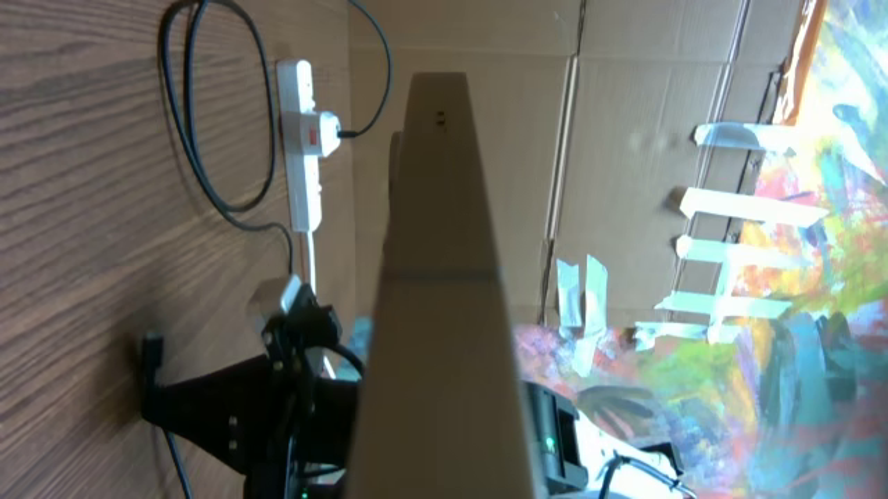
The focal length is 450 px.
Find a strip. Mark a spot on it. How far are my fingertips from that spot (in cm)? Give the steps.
Where the fingertips would meet: pixel (440, 409), depth ≈ 9.5 cm
Strip: pixel (701, 201), depth ≈ 99.7 cm
Forward = object depth − fingertip depth = 99.7 − 9.5 = 90.2 cm
Right of the fingertips ≈ 57.1 cm
Down from the fingertips ≈ -14.2 cm
Distance = √(forward² + right² + down²) = √(90.2² + 57.1² + (-14.2)²) = 107.7 cm
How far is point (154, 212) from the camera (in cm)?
29.9
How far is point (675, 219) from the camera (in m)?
1.014
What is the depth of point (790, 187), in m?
0.984
